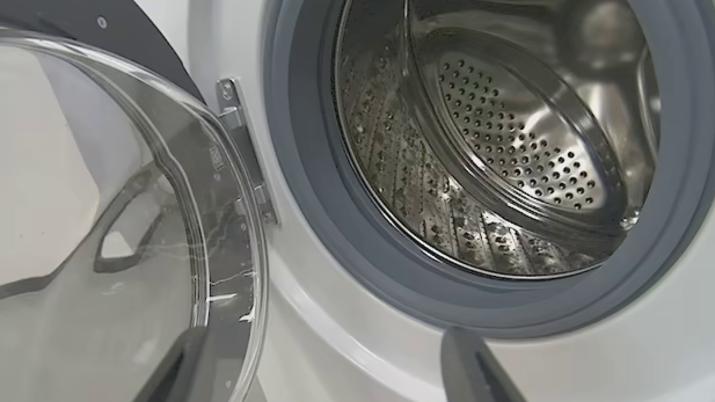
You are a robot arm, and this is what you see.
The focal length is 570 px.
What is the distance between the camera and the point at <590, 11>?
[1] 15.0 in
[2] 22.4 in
2
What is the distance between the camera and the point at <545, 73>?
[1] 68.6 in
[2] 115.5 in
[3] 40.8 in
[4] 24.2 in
4
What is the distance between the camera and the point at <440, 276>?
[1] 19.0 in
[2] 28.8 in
1
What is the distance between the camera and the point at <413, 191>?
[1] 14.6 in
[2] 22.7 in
2
